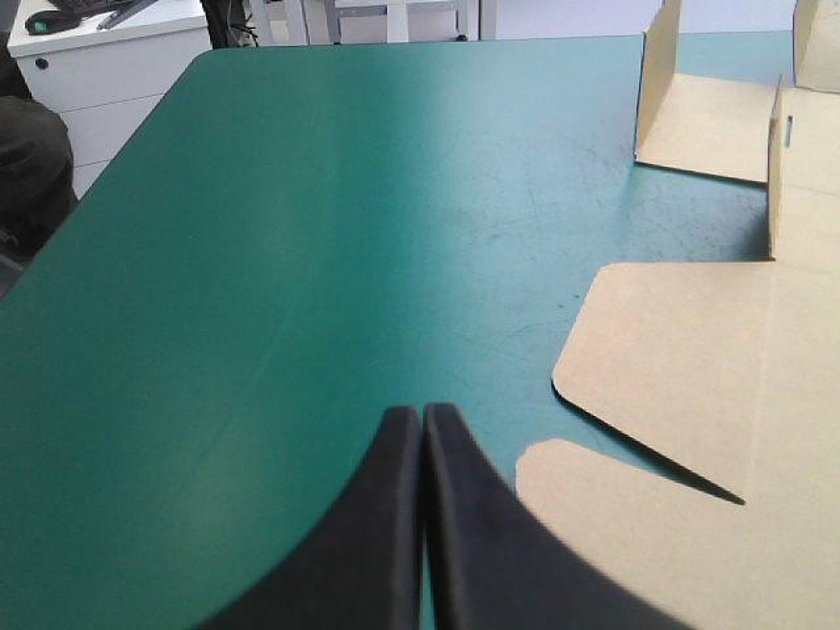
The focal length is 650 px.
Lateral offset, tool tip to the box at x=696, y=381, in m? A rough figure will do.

Right by 0.15 metres

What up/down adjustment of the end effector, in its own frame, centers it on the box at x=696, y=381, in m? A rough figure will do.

Down by 0.10 metres

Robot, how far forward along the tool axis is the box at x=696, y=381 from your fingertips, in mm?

Approximately 207 millimetres

